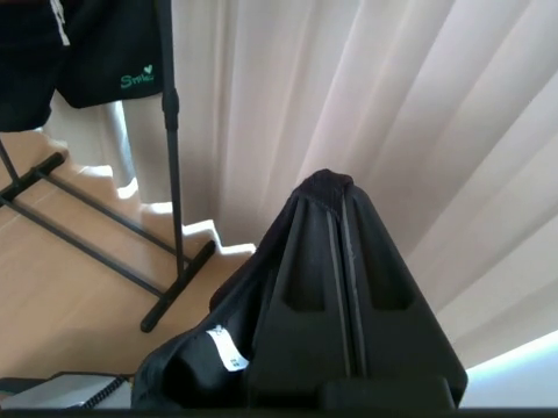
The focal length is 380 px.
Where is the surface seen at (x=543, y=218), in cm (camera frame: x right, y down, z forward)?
(53.3, 2.0, 71.6)

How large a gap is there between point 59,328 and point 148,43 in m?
0.922

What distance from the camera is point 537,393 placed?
862mm

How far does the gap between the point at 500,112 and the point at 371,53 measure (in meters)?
0.252

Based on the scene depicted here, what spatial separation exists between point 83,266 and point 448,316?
4.048ft

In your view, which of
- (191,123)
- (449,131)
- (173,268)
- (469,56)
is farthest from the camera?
(173,268)

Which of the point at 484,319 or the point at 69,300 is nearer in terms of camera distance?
the point at 484,319

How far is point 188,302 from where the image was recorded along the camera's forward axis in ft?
4.441

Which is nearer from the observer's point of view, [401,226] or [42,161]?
[401,226]

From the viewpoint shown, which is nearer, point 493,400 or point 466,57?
point 466,57

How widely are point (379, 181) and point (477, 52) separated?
1.158ft

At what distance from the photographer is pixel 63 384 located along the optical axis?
36.85 inches

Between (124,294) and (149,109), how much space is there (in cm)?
63.7

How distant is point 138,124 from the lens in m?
1.208

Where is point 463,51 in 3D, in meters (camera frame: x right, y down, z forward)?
(0.303, -0.260, 0.594)

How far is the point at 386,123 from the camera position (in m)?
0.761

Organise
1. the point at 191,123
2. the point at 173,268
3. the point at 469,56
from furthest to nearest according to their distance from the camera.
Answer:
the point at 173,268, the point at 191,123, the point at 469,56

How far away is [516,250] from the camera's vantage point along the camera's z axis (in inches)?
31.22

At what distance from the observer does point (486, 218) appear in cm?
78.8

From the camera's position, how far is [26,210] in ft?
4.753

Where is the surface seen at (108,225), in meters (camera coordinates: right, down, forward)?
(-0.651, 0.064, 1.484)

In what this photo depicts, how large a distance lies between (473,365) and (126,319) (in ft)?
3.746

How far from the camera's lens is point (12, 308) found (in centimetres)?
124.7
